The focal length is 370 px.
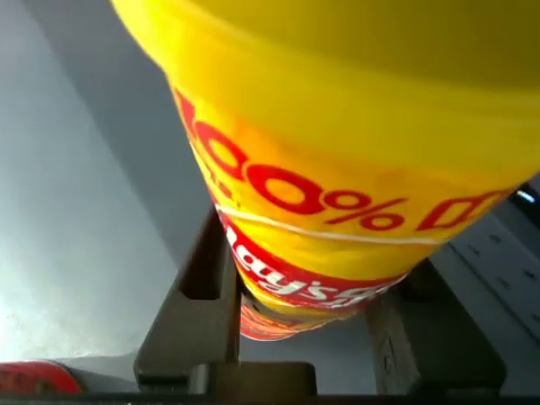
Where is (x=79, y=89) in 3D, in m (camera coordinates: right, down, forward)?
(-0.163, -0.097, 0.312)

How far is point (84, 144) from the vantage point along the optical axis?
0.954 feet

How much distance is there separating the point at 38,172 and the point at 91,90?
0.083m

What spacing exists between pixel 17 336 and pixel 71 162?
0.130 metres

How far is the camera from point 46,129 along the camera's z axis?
0.297 metres

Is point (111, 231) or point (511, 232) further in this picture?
point (111, 231)

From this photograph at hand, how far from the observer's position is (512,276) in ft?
0.695

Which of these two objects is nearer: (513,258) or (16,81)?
(513,258)

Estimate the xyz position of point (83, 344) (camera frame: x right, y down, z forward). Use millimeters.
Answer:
(-112, 86, 218)

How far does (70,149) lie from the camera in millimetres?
289

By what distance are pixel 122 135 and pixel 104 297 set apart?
0.130m

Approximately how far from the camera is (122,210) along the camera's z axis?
0.266 metres

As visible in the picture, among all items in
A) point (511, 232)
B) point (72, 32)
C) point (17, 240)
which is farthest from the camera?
point (72, 32)

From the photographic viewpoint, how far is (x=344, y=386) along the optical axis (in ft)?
0.684

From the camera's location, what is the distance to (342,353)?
0.706 feet

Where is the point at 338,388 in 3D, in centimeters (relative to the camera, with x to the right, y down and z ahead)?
(3.9, 10.6, 20.8)

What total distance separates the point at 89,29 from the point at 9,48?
7.3cm

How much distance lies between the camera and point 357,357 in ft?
0.704

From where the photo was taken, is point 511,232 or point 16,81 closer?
point 511,232

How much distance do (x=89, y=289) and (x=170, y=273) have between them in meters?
0.052

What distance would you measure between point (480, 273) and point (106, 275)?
241 millimetres

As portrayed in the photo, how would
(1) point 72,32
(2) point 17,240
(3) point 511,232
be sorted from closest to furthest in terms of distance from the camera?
(3) point 511,232
(2) point 17,240
(1) point 72,32

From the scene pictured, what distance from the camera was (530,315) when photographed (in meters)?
0.215
